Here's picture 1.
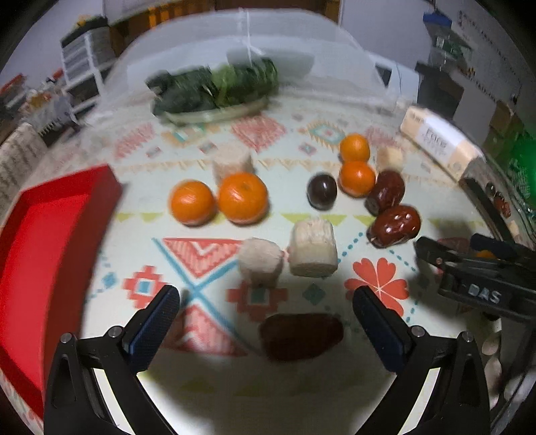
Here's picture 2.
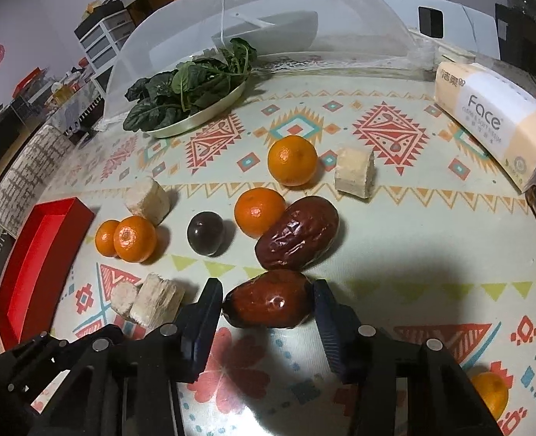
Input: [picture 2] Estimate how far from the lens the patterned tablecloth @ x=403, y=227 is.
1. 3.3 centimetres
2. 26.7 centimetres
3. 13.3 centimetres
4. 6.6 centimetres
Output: 3.
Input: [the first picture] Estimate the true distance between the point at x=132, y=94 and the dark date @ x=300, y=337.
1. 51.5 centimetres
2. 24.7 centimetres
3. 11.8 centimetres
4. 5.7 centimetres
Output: 1.
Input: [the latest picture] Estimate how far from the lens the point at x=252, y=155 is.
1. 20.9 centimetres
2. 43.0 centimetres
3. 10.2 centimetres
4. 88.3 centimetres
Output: 1.
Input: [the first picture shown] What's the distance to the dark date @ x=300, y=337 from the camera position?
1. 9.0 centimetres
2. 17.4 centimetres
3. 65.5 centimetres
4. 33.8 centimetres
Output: 1.
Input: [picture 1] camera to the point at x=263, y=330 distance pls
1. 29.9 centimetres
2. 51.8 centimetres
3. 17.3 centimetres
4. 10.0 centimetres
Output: 4.
